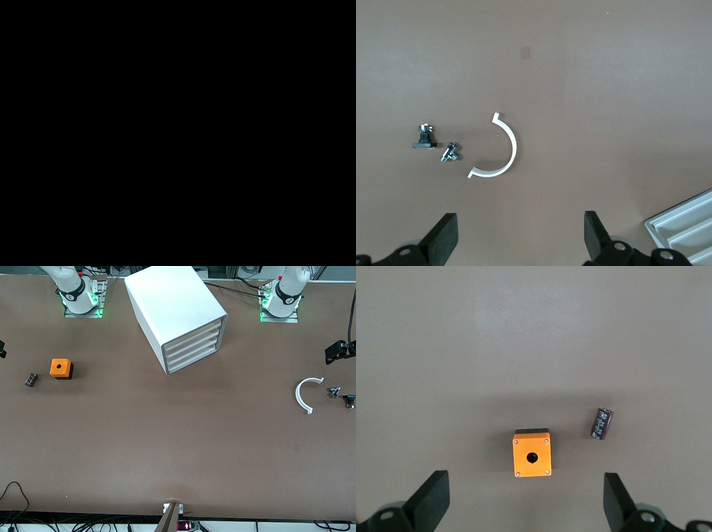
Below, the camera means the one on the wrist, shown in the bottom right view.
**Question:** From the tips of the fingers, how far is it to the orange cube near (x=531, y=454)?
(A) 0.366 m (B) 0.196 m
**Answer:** A

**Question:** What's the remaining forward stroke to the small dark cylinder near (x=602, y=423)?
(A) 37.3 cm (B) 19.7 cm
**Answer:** A

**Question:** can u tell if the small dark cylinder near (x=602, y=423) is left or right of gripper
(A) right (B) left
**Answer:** A

